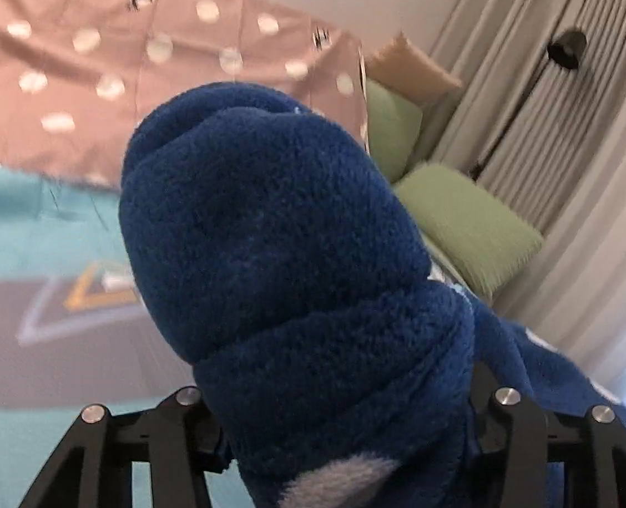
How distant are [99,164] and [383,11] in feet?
3.950

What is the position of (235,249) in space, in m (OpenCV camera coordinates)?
(-0.015, -0.001, 0.063)

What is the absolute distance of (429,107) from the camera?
4.425 feet

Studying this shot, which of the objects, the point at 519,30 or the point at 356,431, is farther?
the point at 519,30

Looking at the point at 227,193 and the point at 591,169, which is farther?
the point at 591,169

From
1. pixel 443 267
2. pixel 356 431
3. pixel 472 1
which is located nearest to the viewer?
pixel 356 431

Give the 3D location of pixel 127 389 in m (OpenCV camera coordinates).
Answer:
(-0.130, 0.093, 0.198)

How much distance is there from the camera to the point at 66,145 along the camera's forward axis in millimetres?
442

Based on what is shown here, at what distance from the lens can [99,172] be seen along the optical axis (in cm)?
46.9

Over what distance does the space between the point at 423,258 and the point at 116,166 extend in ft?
1.878

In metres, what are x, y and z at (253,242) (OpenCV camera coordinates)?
(-0.011, -0.002, 0.063)

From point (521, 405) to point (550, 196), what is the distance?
3.994 ft

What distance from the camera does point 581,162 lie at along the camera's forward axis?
88.3 cm

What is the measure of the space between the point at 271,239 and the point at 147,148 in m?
0.039

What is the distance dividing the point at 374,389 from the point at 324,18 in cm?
128.0

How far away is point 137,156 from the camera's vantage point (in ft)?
0.237

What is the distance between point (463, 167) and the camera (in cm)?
129.1

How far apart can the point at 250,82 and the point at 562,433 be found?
951 millimetres

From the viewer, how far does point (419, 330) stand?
64 millimetres

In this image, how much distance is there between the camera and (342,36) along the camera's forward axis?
1.017m

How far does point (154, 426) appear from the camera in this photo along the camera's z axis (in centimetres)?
6.7

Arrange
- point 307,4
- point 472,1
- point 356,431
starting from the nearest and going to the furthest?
1. point 356,431
2. point 307,4
3. point 472,1

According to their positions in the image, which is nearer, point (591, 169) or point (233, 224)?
point (233, 224)
